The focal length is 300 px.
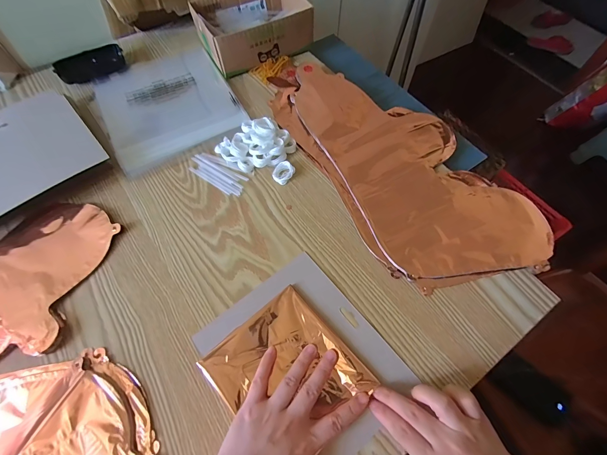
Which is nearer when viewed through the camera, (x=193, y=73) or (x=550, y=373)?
(x=193, y=73)

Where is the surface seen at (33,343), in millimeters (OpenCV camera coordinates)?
(-289, 124, 323)

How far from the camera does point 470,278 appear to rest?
0.366 metres

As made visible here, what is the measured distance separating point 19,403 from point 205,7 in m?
0.627

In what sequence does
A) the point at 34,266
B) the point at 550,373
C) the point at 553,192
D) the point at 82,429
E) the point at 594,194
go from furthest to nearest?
the point at 553,192, the point at 594,194, the point at 550,373, the point at 34,266, the point at 82,429

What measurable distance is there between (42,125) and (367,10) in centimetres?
88.0

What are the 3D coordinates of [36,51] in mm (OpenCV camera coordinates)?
(-487, -321, 549)

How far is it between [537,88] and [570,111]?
20.6 centimetres

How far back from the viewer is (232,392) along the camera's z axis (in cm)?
31.3

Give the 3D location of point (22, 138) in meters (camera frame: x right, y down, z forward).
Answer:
(-0.411, -0.130, 0.440)

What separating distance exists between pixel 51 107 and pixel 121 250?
270 mm

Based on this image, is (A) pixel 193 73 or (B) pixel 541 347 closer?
(A) pixel 193 73

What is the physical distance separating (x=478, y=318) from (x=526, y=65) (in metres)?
2.158

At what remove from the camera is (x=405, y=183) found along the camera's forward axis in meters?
0.420

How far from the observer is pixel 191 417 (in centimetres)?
30.2

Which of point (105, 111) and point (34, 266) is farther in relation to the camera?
point (105, 111)

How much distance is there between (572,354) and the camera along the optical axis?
2.221 ft

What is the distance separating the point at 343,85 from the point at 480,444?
49.5 centimetres

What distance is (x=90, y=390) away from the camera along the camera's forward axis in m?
0.301

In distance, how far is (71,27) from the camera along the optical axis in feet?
1.809

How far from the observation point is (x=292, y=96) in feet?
1.644

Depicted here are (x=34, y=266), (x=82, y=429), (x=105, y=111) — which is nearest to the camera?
(x=82, y=429)

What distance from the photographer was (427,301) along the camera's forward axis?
13.93 inches
